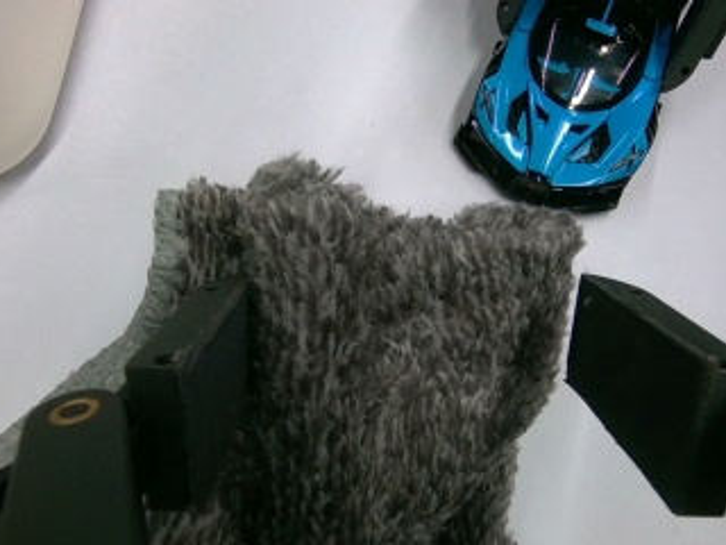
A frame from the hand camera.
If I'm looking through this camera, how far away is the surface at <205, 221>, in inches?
It's roughly 4.2 inches from the lens.
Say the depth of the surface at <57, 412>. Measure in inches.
Around 2.5 inches.
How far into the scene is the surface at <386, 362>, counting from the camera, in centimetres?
That's 9.9 centimetres.
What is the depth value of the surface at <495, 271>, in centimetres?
10.6 centimetres, roughly.
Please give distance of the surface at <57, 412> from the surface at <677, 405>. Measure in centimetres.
About 8.5 centimetres apart.
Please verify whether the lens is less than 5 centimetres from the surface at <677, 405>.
No.
